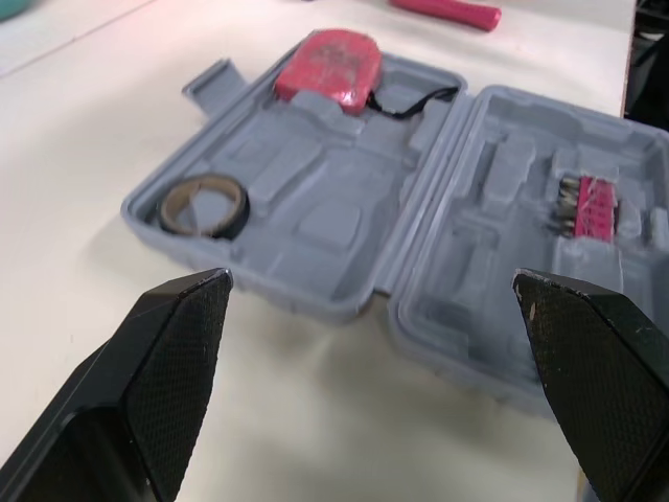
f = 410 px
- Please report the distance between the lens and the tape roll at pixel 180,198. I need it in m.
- Around 0.207 m.
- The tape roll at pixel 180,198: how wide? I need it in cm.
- Just about 4.3 cm.
